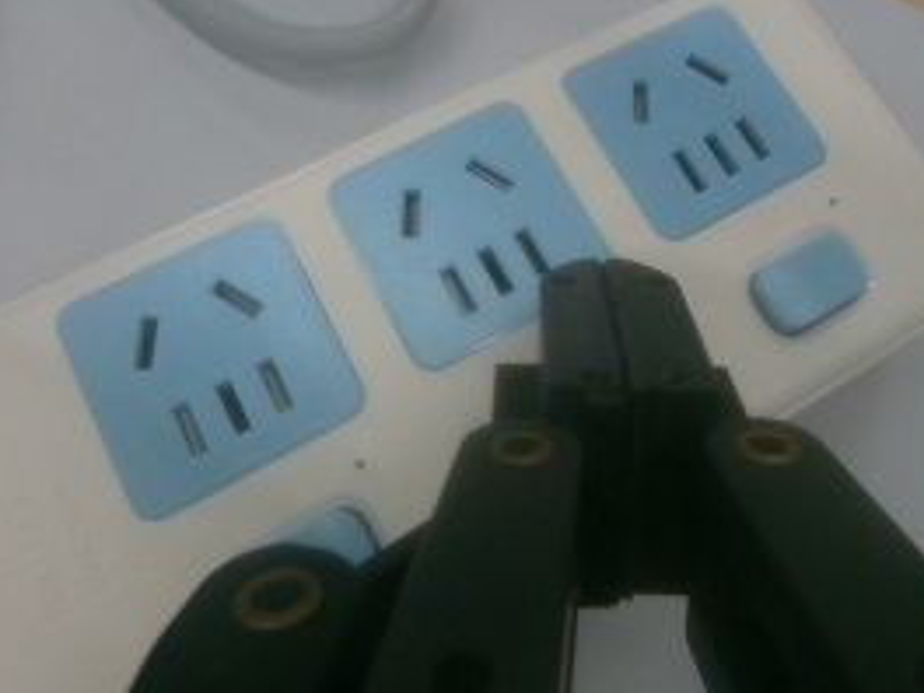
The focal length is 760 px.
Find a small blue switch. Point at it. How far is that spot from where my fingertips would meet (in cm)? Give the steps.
Where the fingertips would meet: at (594, 317), depth ~ 11.2 cm
Small blue switch: at (813, 281), depth ~ 11.7 cm
Ahead = object depth - fingertip depth = 11.7 - 11.2 = 0.5 cm
Right of the fingertips ~ 3.4 cm
Down from the fingertips ~ -0.5 cm
Straight-line distance = sqrt(ahead**2 + right**2 + down**2) = sqrt(0.5**2 + 3.4**2 + (-0.5)**2) = 3.5 cm
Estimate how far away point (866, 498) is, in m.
0.064
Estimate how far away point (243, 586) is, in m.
0.057
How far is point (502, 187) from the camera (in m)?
0.119
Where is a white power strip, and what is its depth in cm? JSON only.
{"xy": [407, 327], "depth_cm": 11.1}
